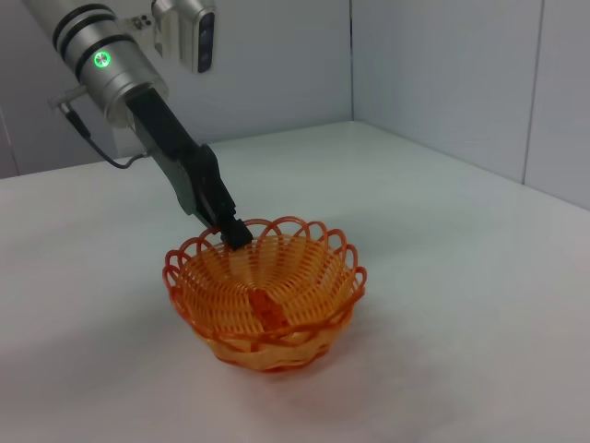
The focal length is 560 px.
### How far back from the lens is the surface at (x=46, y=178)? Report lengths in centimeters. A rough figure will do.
79 cm

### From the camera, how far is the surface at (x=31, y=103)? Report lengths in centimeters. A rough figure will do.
102 cm

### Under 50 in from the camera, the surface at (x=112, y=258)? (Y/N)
Y

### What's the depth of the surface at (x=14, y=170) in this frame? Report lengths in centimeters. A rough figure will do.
109 cm

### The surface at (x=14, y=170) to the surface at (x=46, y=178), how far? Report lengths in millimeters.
362 mm

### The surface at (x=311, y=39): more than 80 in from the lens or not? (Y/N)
N

